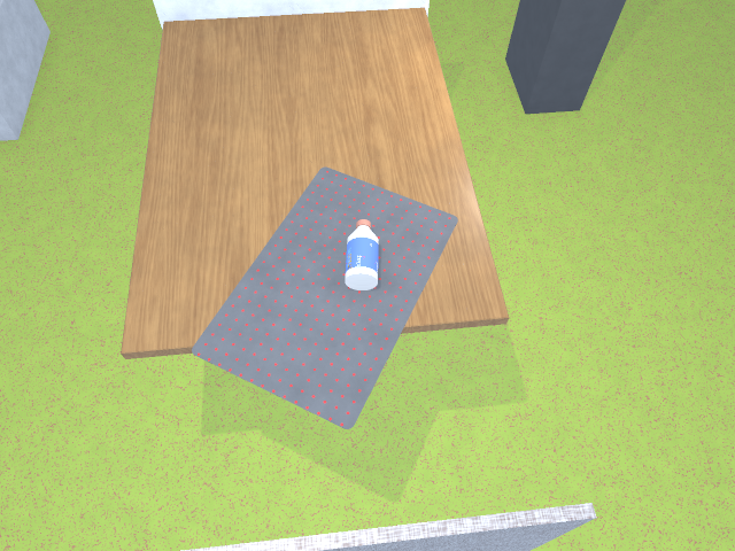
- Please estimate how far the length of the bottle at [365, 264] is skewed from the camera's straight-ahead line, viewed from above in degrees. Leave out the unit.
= 0
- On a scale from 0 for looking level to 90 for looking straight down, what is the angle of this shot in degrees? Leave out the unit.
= 58
